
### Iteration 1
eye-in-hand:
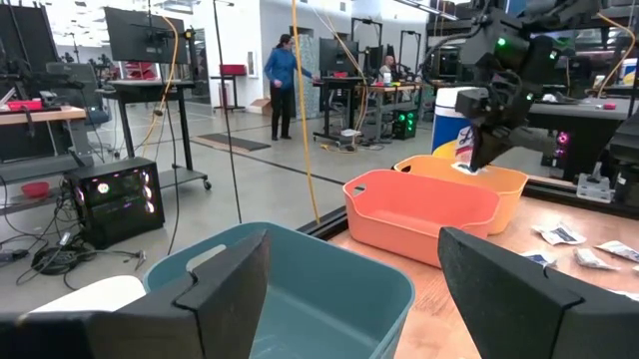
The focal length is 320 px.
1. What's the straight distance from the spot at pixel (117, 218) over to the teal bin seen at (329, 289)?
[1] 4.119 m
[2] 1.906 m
[2] 1.906 m
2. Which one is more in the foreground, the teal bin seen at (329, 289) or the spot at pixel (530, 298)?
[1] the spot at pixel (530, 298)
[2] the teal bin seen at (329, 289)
[1] the spot at pixel (530, 298)
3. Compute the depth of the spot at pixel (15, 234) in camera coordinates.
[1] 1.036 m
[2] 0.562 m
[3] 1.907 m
[3] 1.907 m

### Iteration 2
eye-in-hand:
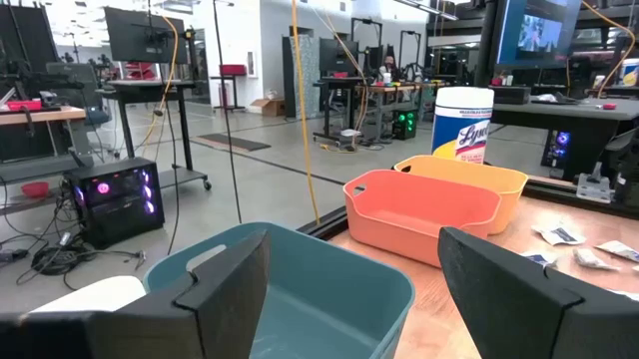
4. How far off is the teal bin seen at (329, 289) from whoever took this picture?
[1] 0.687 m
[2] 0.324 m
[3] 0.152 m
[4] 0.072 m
[2] 0.324 m
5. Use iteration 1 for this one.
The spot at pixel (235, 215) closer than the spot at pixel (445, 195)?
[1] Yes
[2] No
[2] No

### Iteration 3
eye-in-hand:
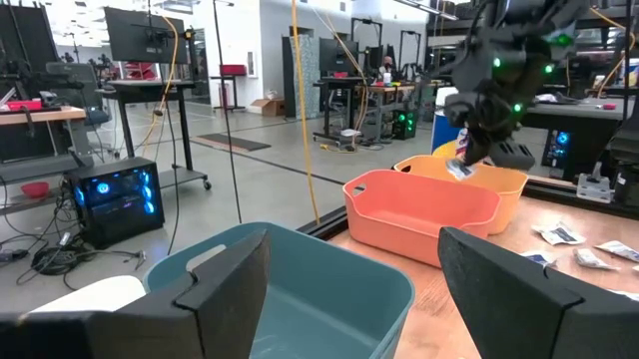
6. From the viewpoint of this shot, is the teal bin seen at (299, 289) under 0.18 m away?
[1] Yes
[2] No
[2] No
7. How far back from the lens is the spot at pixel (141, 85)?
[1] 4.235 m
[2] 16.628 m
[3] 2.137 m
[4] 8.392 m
[3] 2.137 m
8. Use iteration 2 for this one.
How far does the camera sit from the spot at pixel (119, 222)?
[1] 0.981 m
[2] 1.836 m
[2] 1.836 m
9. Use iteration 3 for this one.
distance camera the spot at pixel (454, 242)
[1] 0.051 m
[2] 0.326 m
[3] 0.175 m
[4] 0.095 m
[4] 0.095 m
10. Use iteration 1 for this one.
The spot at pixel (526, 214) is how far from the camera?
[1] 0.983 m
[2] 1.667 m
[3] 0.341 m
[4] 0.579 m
[4] 0.579 m
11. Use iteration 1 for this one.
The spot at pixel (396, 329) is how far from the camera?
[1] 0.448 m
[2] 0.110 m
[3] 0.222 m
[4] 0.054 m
[3] 0.222 m
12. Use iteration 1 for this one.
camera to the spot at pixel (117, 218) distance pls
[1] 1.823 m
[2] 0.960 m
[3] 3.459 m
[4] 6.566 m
[1] 1.823 m
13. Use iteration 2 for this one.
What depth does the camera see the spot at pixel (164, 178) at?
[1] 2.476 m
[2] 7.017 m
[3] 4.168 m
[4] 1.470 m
[1] 2.476 m
